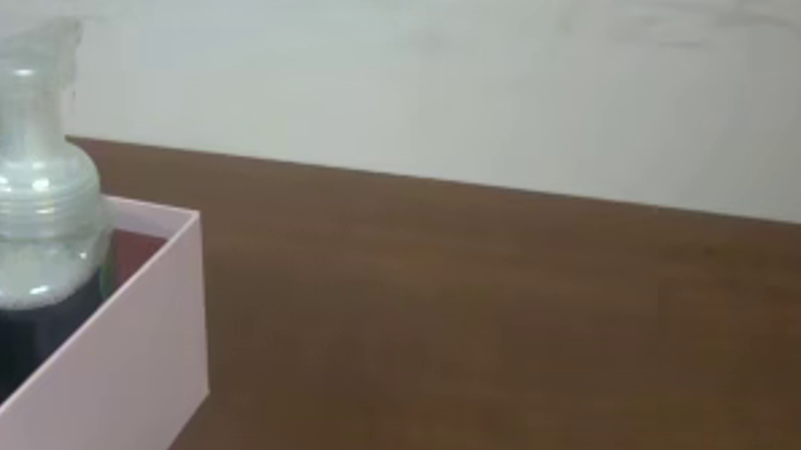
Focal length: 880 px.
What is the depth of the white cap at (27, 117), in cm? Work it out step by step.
True size: about 6.9 cm
Endpoints: (17, 35), (43, 236)
Size in the image = sqrt((43 - 17)^2 + (236 - 35)^2) = 203 px
Depth = focal length * true size / size in the image = 880 * 6.9 / 203 = 29.9 cm
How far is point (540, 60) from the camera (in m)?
0.58
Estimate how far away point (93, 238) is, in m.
0.32
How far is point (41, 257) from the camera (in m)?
0.30
